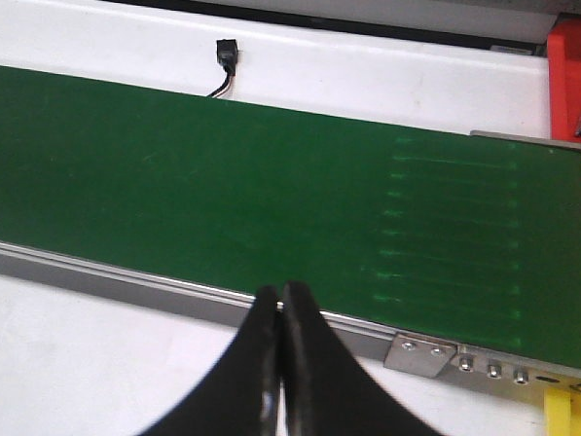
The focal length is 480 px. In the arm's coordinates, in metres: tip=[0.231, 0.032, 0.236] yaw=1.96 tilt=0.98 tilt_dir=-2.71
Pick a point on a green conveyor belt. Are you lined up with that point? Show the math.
Green conveyor belt: pixel (440, 234)
Spot straight below the gripper: (313, 434)
Offset right in the image ≈ 0.084 m
Offset up in the image ≈ 0.109 m
Image right, in the arm's axes = (cos(yaw), sin(yaw)) = (cos(1.96), sin(1.96)) = (-0.379, 0.925)
Image up, in the arm's axes = (-sin(yaw), cos(yaw)) = (-0.925, -0.379)
Move = offset right · image right + offset up · image up = 0.084 · (-0.379, 0.925) + 0.109 · (-0.925, -0.379) = (-0.133, 0.036) m
New position = tip + move = (0.231, 0.032) + (-0.133, 0.036) = (0.098, 0.068) m
Length of the move = √((-0.133)² + 0.036²) = 0.138 m
Lined up (within 0.02 m)? 0.138 ≥ 0.02, so no
